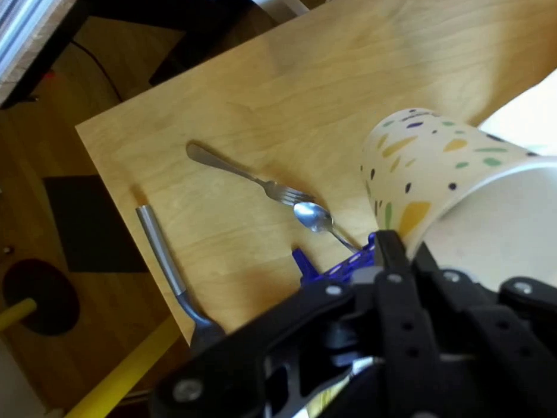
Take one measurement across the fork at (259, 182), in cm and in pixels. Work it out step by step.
Real size ≈ 19.6 cm
Opposite edges: (186, 149), (302, 201)
Size in pixels = √((302 − 186)² + (201 − 149)²) = 127 px
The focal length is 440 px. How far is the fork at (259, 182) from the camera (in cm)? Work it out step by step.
Depth = focal length × real size / size in pixels = 440 × 19.6 / 127 = 67.9 cm
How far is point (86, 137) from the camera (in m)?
0.701
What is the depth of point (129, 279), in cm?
172.5
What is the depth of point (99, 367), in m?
1.928
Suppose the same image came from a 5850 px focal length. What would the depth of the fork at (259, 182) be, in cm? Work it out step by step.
Depth = focal length × real size / size in pixels = 5850 × 19.6 / 127 = 902.8 cm
